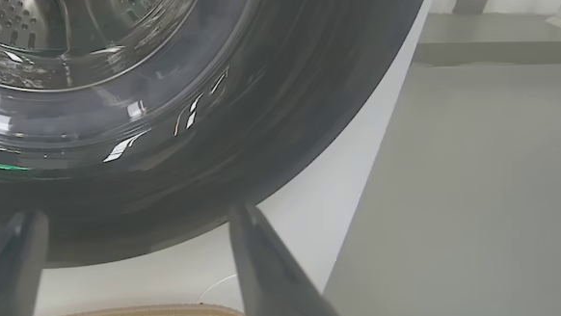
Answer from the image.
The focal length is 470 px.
* **the spot at pixel (226, 309) vs the spot at pixel (441, 22) farther:** the spot at pixel (441, 22)
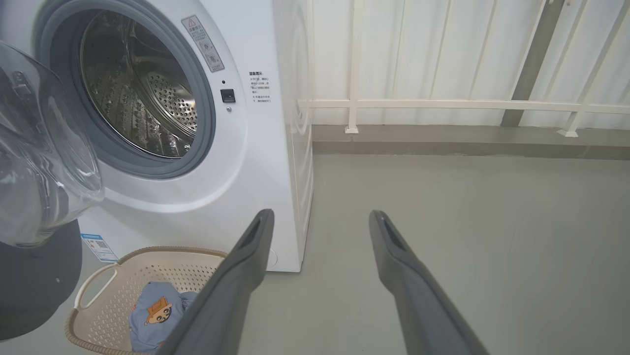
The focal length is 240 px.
* **the spot at pixel (478, 289) vs the spot at pixel (532, 211) farther:** the spot at pixel (532, 211)
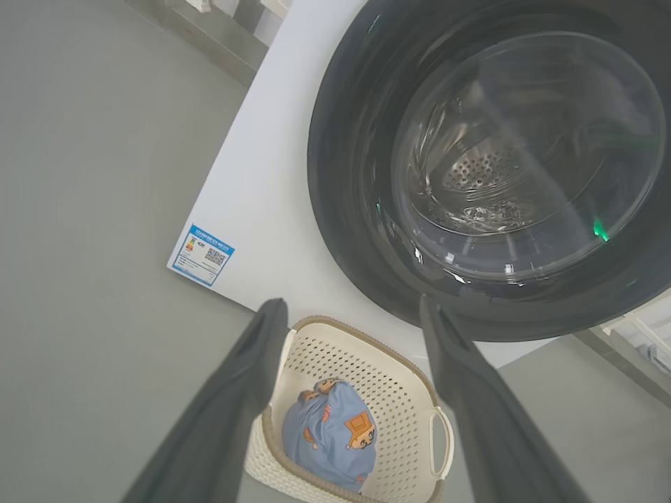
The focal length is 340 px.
* **the spot at pixel (262, 290) vs the spot at pixel (60, 366) farther:** the spot at pixel (262, 290)
